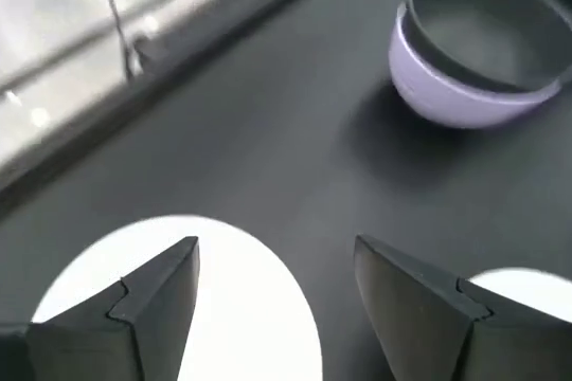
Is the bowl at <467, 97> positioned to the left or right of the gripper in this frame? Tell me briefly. Right, that's it.
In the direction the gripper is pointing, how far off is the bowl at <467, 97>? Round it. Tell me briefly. The bowl at <467, 97>: 21 cm.
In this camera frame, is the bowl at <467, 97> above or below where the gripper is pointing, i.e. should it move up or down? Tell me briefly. Shift up, then it points at the bowl at <467, 97>.
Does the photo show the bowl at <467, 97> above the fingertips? Yes.
